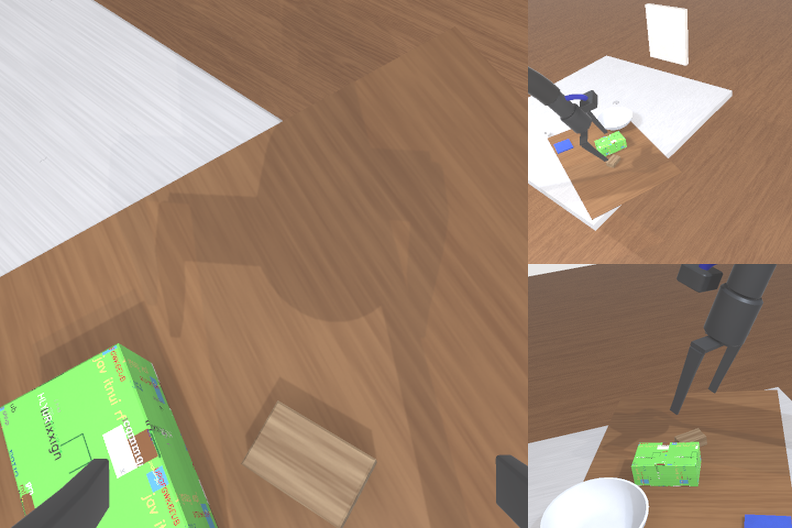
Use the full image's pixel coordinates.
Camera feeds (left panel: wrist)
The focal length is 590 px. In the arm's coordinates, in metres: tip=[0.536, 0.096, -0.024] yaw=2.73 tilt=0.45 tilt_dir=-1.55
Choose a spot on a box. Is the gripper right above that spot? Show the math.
Box: pixel (114, 427)
Going straight down, the gripper lands at: (327, 489)
Gap right in the image ≈ -0.072 m
Gap up in the image ≈ 0.021 m
Image right, in the arm's axes = (cos(yaw), sin(yaw)) = (cos(2.73), sin(2.73)) = (-0.916, 0.400)
Image up, in the arm's axes = (-sin(yaw), cos(yaw)) = (-0.400, -0.916)
Move = gap right × image right + gap up × image up = -0.072 × (-0.916, 0.400) + 0.021 × (-0.400, -0.916) = (0.058, -0.048) m
New position = tip + move = (0.536, 0.096) + (0.058, -0.048) = (0.594, 0.048) m
Distance to move = √(0.058² + (-0.048)²) = 0.075 m
Lined up (within 0.02 m)? 0.075 ≥ 0.02, so no
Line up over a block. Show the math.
Block: pixel (309, 464)
Going straight down, the gripper lands at: (327, 489)
Gap right in the image ≈ -0.006 m
Gap up in the image ≈ 0.008 m
Image right, in the arm's axes = (cos(yaw), sin(yaw)) = (cos(2.73), sin(2.73)) = (-0.916, 0.400)
Image up, in the arm's axes = (-sin(yaw), cos(yaw)) = (-0.400, -0.916)
Move = gap right × image right + gap up × image up = -0.006 × (-0.916, 0.400) + 0.008 × (-0.400, -0.916) = (0.002, -0.010) m
New position = tip + move = (0.536, 0.096) + (0.002, -0.010) = (0.538, 0.086) m
Distance to move = √(0.002² + (-0.010)²) = 0.010 m
Lined up already (within 0.02 m)? 0.010 < 0.02, so yes
